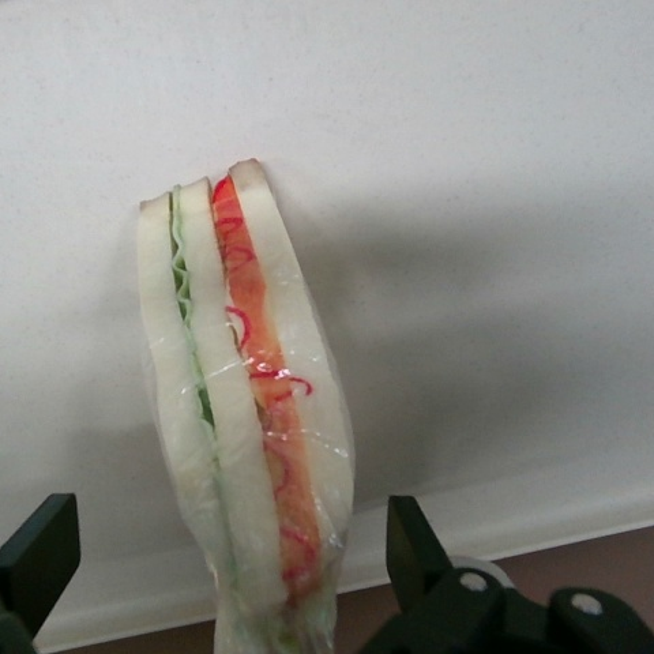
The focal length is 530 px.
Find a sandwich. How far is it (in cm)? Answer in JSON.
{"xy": [247, 410], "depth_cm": 14.2}
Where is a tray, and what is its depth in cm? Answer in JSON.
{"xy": [2, 205], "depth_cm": 19.1}
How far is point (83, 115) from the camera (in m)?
0.183
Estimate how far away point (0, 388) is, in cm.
21.4
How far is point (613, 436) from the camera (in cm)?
23.0
